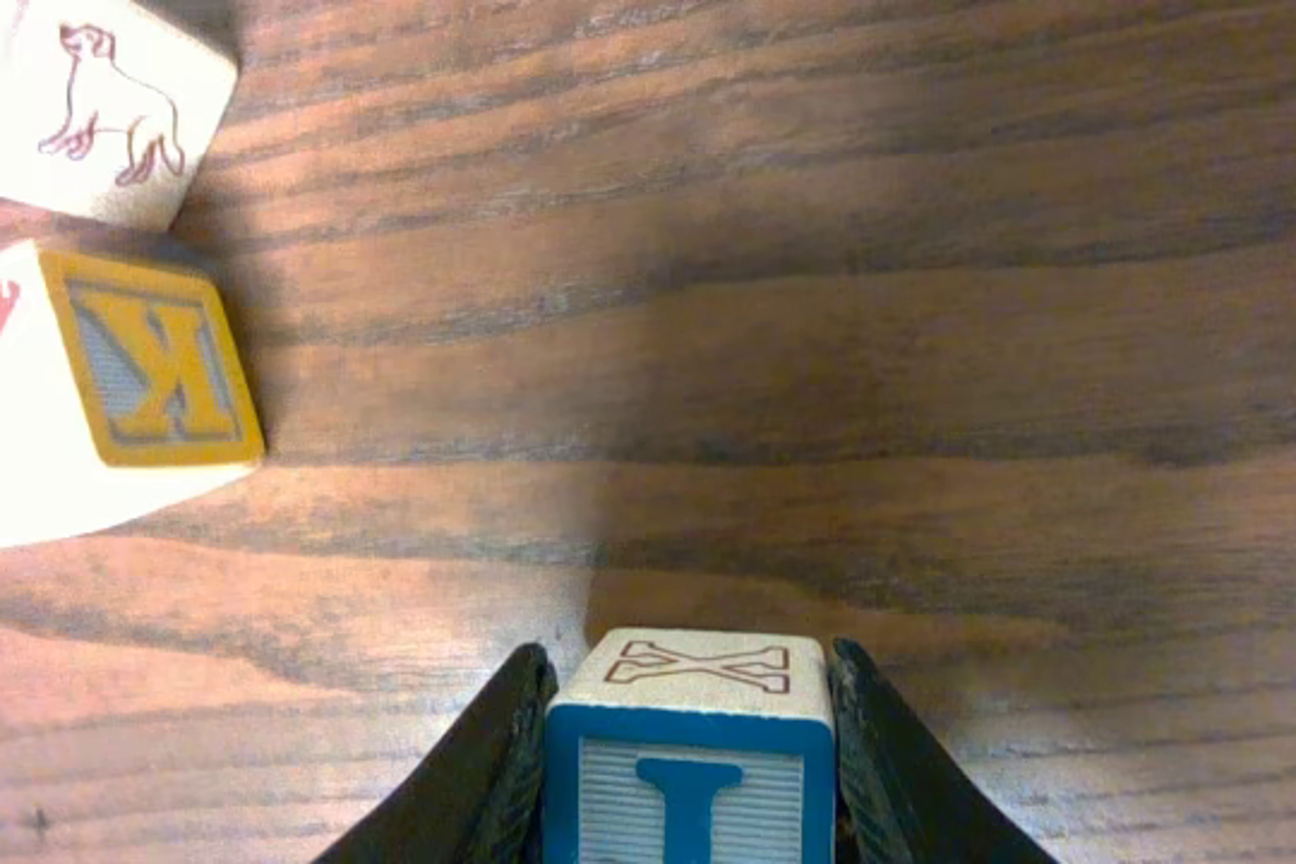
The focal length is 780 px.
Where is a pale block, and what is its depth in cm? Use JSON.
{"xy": [692, 709], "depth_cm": 7.6}
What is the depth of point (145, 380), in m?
0.100
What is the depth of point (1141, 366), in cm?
9.7
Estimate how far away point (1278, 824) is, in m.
0.096
